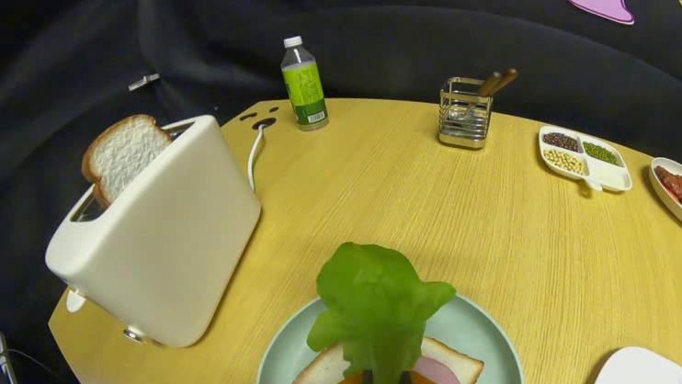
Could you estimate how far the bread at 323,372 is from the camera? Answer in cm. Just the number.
17.6
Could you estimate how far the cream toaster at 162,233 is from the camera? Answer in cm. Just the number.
21.6
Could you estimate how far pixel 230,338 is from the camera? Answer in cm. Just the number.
24.0
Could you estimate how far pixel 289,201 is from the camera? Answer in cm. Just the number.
40.0
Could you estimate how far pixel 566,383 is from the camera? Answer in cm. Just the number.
14.1
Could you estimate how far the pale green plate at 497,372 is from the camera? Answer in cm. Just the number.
16.2
